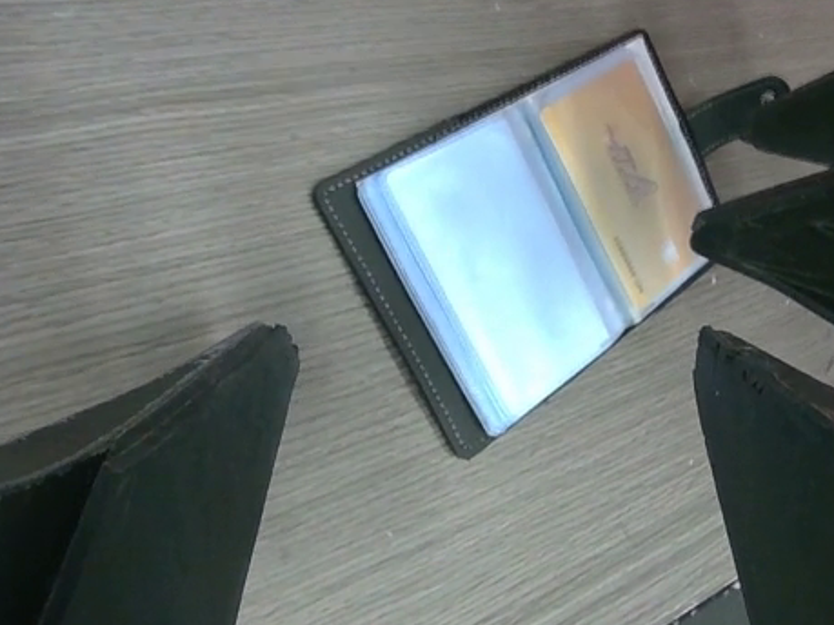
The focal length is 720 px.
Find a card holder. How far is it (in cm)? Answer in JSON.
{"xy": [458, 264], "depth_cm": 23.9}
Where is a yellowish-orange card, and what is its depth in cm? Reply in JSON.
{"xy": [607, 133], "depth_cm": 27.3}
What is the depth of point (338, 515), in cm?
22.0
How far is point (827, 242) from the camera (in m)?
0.192
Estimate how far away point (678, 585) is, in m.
0.287
